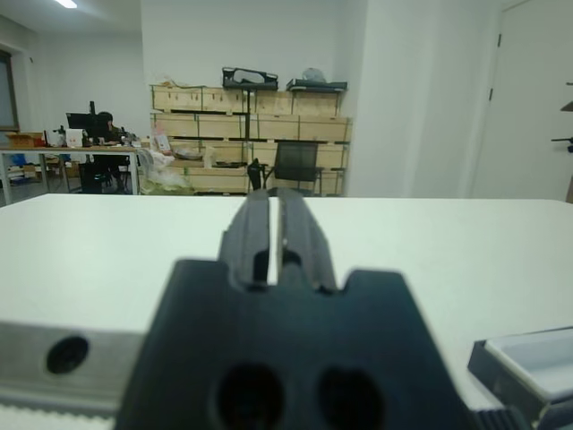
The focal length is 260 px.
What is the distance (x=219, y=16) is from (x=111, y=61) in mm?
1718

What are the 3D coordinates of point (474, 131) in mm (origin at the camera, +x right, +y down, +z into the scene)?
(2209, -924, 2838)

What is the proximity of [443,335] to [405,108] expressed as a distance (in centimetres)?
307.0

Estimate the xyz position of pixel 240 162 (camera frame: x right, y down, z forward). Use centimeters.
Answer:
(-33.3, -59.2, 289.3)

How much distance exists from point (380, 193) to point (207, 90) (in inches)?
84.50

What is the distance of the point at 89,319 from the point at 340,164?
2.930 metres

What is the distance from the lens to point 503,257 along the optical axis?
1.152ft

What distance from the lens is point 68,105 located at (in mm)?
3561

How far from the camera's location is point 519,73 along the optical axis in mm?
2430

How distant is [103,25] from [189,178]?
253.8 centimetres

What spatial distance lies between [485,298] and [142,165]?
2698 millimetres

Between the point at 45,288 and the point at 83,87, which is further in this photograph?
the point at 83,87

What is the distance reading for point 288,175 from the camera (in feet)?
8.874

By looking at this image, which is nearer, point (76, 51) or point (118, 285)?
point (118, 285)

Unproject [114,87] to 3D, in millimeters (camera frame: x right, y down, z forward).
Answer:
(-2109, -1741, 3544)

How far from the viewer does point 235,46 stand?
288.2 cm

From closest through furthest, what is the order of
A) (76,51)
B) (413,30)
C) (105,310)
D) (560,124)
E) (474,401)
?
(474,401), (105,310), (560,124), (413,30), (76,51)

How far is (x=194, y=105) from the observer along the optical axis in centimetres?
272.2

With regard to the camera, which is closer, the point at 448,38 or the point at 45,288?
the point at 45,288

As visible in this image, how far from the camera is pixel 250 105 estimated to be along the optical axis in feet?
9.210

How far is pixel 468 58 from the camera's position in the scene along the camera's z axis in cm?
266.5

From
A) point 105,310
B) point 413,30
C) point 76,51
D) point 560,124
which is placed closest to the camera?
point 105,310

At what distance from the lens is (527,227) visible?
49.4cm
